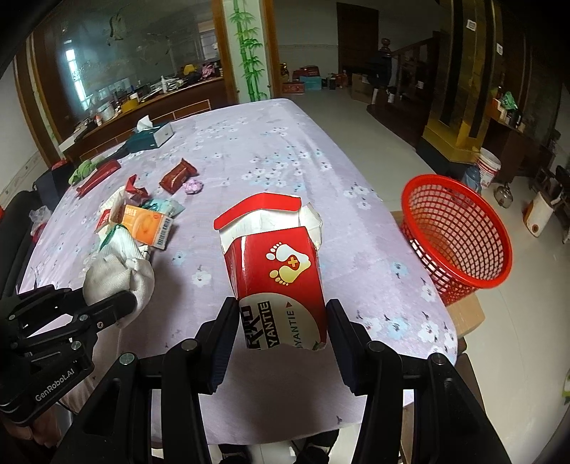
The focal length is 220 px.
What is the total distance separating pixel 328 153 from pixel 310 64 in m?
4.574

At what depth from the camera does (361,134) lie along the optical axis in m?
2.064

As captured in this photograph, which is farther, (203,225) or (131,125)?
(131,125)

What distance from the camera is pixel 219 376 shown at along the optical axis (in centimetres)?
7.3

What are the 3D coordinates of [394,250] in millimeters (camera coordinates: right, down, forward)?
(135, 5, 235)

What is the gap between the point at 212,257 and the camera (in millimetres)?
263

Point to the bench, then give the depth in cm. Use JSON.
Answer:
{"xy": [271, 149], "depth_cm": 41.9}

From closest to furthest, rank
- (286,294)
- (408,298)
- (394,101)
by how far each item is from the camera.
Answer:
(286,294) < (408,298) < (394,101)

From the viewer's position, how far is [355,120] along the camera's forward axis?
2339 millimetres

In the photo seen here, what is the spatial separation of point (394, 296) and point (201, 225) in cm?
26.4

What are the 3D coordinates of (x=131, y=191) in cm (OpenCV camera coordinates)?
(-23.8, -8.8, 28.2)

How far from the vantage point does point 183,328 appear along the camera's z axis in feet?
0.676

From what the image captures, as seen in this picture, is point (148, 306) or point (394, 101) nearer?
point (148, 306)

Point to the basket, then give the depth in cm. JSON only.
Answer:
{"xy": [460, 228], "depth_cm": 30.6}

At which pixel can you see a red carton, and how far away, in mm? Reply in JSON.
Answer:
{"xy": [281, 278], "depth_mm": 116}

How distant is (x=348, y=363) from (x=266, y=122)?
0.593 metres

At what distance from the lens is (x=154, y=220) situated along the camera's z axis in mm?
261

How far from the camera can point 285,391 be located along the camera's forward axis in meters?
0.158

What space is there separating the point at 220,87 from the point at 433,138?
5.982 feet

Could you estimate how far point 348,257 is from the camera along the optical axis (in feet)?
0.781
